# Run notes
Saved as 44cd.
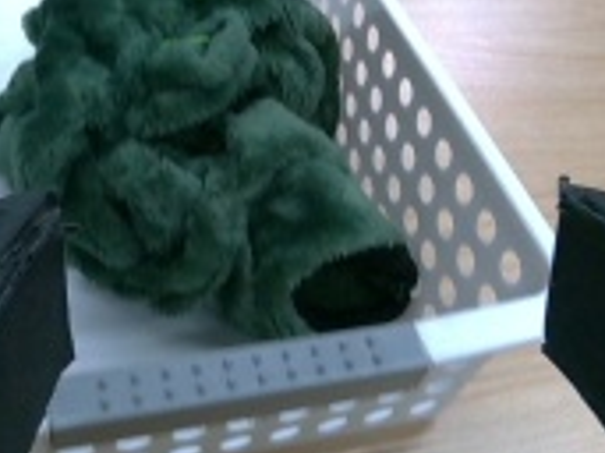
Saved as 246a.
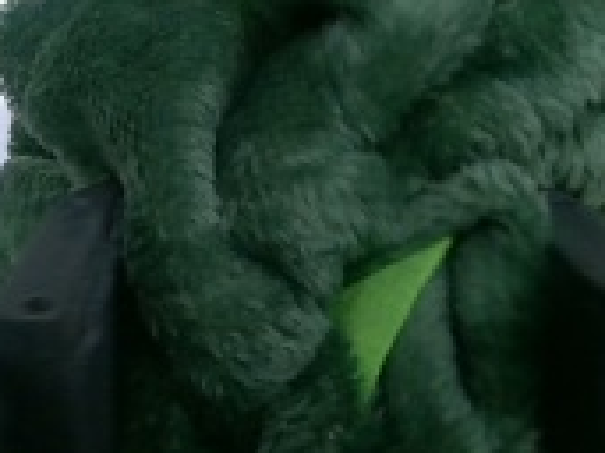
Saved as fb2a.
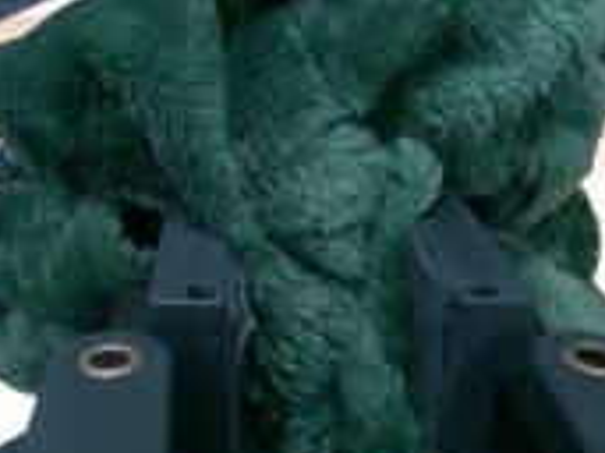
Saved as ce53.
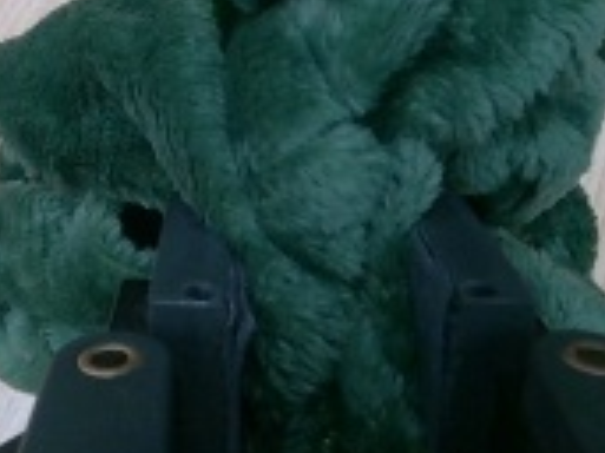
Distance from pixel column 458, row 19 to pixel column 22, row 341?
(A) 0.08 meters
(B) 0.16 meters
A
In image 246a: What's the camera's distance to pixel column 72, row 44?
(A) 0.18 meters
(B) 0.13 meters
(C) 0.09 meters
C
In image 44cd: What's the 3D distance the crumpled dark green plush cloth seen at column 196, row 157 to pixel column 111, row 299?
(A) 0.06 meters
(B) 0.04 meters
A
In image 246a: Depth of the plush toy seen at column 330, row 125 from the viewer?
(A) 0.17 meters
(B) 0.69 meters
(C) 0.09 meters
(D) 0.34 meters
C
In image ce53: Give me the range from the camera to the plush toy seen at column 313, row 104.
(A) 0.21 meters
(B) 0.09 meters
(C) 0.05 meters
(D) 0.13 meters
B
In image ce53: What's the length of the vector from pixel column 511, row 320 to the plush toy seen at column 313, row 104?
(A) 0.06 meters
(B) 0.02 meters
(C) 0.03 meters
C
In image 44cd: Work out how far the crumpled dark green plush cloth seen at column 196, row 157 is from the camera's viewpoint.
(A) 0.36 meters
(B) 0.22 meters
B
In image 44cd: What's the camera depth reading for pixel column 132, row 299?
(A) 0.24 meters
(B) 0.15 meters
A
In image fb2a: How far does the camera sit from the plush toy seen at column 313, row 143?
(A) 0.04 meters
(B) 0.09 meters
B
